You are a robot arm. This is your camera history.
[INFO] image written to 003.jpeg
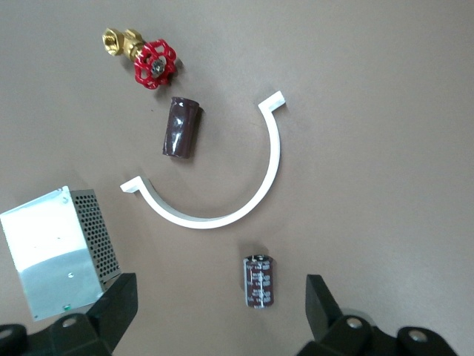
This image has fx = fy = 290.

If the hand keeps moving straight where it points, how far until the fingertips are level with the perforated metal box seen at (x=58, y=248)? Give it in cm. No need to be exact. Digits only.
15

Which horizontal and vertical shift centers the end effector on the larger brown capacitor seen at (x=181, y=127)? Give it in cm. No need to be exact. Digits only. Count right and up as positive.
(-5, +11)

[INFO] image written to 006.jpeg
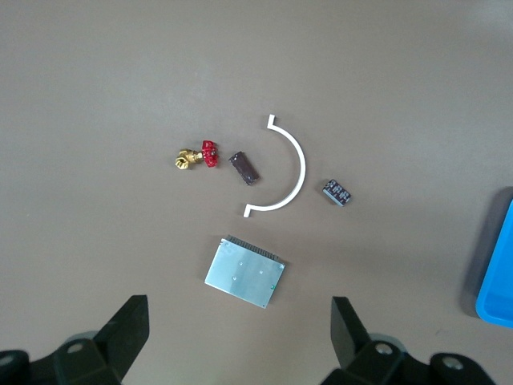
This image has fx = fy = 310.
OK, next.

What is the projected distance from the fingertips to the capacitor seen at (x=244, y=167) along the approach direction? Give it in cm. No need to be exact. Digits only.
43

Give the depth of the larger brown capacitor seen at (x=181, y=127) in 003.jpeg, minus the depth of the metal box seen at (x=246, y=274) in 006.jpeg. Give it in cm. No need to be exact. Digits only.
-30

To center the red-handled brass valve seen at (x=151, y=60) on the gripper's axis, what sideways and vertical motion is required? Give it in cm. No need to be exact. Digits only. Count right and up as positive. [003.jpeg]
(-8, +17)

